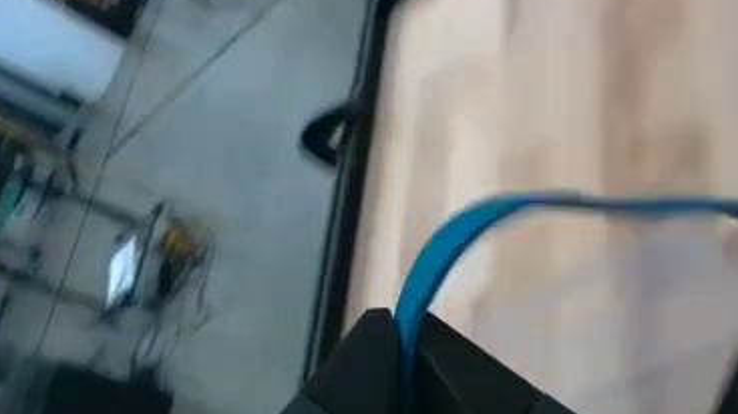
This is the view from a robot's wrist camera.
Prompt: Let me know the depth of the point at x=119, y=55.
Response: 507.7 cm

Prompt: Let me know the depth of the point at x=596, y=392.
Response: 31.4 cm

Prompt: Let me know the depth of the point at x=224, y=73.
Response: 369.9 cm

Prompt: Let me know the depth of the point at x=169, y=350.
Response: 281.8 cm

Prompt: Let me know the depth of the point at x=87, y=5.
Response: 487.8 cm

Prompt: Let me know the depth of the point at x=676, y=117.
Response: 34.4 cm

